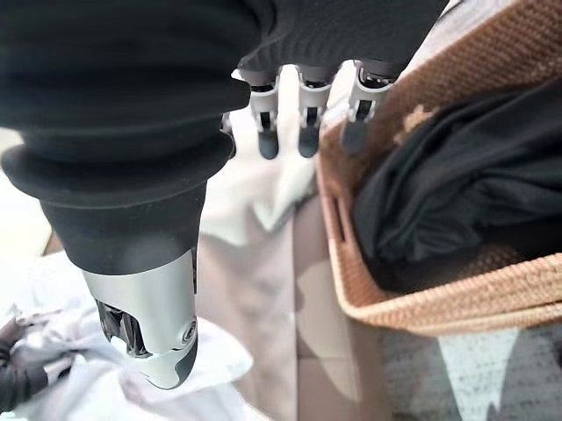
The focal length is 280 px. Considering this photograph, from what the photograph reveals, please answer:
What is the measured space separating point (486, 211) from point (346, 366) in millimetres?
217

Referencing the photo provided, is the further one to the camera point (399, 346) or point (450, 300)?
point (399, 346)

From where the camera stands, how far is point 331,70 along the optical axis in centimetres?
11.1

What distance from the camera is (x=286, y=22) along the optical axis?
7.0cm

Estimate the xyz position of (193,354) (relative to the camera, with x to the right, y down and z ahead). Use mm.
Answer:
(-24, 42, 88)

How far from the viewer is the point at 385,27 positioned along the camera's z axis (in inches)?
3.12

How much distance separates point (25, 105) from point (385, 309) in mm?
297

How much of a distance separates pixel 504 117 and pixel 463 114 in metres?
0.040

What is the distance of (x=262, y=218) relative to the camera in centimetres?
39.6

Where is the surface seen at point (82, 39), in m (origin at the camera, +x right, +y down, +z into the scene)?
(-0.026, -0.026, 0.039)

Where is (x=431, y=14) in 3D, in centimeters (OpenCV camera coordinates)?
(4.5, -5.8, 7.6)

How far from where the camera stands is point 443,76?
0.354 meters

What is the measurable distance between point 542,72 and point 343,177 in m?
0.266

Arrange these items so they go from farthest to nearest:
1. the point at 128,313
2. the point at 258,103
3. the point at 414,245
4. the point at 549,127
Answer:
1. the point at 414,245
2. the point at 549,127
3. the point at 258,103
4. the point at 128,313

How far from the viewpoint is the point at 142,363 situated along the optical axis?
0.078 metres

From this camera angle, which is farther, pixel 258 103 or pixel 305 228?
pixel 305 228

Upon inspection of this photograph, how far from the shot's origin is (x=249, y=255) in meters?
0.379

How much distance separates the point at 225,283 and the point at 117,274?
0.288 metres

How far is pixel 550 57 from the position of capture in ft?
1.048

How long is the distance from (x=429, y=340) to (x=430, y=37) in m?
0.685

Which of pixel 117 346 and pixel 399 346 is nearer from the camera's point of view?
pixel 117 346

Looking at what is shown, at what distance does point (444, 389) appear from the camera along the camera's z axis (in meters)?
0.397

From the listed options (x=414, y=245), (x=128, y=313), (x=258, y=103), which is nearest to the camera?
(x=128, y=313)
